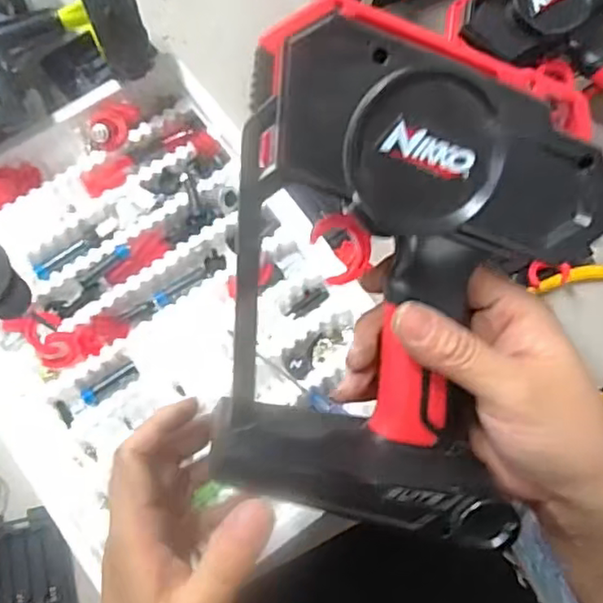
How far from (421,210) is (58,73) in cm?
40.3

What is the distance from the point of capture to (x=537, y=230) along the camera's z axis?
0.801ft

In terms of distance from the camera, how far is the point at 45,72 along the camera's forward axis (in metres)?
0.516

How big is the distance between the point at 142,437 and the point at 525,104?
20.6 centimetres

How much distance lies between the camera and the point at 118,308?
0.439 m

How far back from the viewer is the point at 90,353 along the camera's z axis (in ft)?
1.406

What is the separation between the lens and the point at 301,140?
8.82 inches

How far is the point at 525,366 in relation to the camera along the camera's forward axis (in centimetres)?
24.3

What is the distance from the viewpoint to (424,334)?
245 mm

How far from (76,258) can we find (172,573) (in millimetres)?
272

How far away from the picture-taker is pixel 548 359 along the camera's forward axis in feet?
0.814

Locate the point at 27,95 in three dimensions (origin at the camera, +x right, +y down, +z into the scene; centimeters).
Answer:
(-21.9, -16.2, 50.0)

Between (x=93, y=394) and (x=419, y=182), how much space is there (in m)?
0.296

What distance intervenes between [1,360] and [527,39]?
0.435 meters

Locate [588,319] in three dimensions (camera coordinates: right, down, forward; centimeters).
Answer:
(21.8, 1.5, 47.3)

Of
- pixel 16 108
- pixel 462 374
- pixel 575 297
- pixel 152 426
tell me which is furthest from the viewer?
pixel 575 297

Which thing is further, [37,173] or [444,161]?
[37,173]

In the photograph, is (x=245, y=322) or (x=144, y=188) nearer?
(x=245, y=322)

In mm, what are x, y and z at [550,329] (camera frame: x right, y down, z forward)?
(103, 12, 257)

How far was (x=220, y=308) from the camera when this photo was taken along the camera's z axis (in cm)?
44.9

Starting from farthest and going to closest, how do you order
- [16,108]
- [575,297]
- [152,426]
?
[575,297], [16,108], [152,426]

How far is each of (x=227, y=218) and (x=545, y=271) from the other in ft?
0.788

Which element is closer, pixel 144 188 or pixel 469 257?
pixel 469 257
